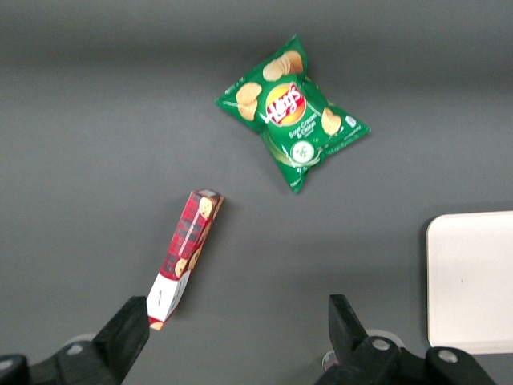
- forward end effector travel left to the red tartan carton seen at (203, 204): 32.7 centimeters.
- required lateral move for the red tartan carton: Left.
